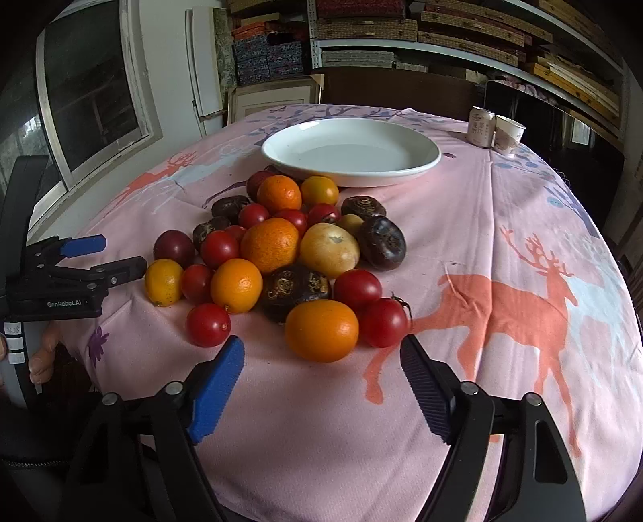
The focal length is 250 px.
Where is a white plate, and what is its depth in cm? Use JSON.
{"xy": [351, 151], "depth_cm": 35.4}
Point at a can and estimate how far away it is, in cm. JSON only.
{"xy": [481, 129], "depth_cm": 39.1}
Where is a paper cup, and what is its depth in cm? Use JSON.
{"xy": [510, 131], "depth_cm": 34.5}
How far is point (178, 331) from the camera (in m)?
0.15
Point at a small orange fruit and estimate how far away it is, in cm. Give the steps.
Location: (322, 329)
Opposite edges: (285, 331), (358, 331)
Apparent span = 358 − 285 = 73 px
True span ≈ 4.0 cm
Distance from the camera = focal length × true span ÷ apparent span = 250 × 4.0 ÷ 73 = 13.7 cm
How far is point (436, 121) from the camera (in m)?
0.53
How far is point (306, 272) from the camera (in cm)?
16.6
